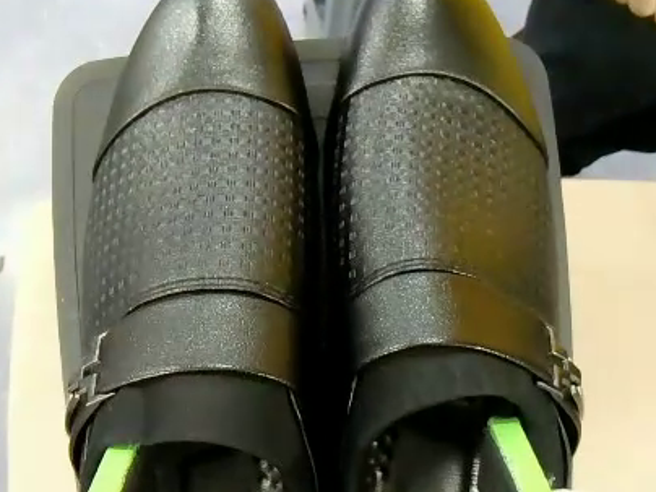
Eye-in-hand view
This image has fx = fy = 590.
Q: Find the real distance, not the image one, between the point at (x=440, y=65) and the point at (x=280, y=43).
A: 5.3 cm or so.
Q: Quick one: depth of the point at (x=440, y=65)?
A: Depth: 15.9 cm.
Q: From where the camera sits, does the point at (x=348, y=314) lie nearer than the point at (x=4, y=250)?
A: Yes
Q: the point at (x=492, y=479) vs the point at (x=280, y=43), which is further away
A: That's the point at (x=280, y=43).
